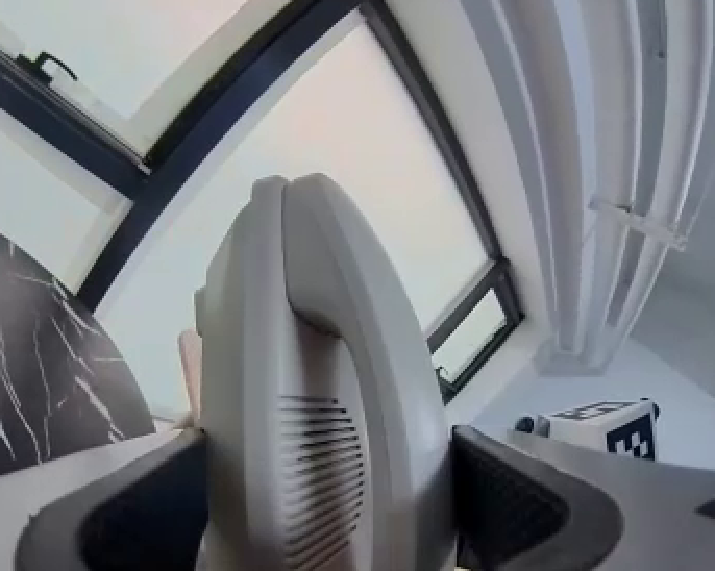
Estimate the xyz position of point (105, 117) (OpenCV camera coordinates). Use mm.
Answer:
(-662, -445, 624)

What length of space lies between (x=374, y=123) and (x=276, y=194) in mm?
1114

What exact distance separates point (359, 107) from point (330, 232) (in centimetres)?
109.3

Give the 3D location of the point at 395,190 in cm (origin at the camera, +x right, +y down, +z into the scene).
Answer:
(15.8, -39.3, 127.1)

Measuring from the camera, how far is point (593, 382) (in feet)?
8.588

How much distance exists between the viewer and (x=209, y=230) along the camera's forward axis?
37.21 inches

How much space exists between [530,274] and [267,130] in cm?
162.6

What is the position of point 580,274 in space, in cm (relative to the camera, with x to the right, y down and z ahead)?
(139.1, -6.4, 175.8)

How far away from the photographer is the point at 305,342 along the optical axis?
0.105 metres

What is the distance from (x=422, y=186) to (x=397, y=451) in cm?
136.8

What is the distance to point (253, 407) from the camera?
3.70 inches

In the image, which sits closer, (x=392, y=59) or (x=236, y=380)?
(x=236, y=380)

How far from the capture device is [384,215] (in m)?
1.309

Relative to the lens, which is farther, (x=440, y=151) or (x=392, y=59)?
(x=440, y=151)

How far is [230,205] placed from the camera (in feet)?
3.099

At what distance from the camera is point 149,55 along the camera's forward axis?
1.985 feet

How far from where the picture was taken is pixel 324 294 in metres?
0.100

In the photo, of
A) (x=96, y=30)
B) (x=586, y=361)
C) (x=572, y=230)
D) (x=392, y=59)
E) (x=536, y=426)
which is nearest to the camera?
(x=536, y=426)

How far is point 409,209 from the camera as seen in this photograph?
1.361m

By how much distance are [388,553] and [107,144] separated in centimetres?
94.6

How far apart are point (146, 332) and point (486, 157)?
1.457 meters

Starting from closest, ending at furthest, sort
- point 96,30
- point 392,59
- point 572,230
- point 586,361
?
point 96,30
point 392,59
point 572,230
point 586,361

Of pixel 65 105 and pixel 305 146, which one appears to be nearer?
pixel 65 105
